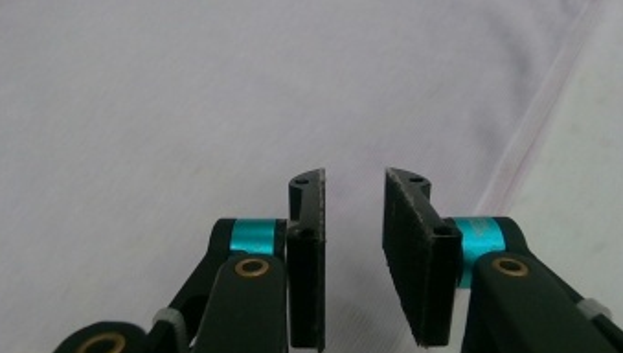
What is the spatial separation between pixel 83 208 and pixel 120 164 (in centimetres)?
2.4

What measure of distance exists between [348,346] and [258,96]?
12.0cm

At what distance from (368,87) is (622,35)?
12.1 centimetres

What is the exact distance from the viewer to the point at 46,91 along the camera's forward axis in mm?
216

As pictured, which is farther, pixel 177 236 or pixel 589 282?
pixel 177 236

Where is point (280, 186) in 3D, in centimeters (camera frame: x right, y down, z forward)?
(-1.2, 0.4, 15.8)

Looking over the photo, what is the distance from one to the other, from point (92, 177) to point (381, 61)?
0.467 feet

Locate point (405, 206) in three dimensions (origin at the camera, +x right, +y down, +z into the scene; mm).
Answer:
(20, 7, 87)

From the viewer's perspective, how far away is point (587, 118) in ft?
0.523

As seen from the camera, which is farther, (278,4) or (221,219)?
(278,4)

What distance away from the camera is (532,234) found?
134 mm

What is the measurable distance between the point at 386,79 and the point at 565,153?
0.261 feet

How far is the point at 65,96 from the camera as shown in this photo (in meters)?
0.210

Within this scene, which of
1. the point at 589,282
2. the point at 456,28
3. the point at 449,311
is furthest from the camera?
the point at 456,28

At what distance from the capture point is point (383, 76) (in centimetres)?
18.8

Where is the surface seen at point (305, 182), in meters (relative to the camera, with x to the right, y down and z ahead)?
(-0.001, 0.002, 0.095)

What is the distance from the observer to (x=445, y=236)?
7.3cm

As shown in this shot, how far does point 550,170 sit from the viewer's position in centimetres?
14.7

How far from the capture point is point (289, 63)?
0.664ft

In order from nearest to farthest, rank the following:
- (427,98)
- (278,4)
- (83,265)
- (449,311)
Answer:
(449,311)
(83,265)
(427,98)
(278,4)

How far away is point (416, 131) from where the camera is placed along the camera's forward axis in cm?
16.6

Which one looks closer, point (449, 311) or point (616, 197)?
point (449, 311)

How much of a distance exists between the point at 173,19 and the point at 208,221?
5.85 inches
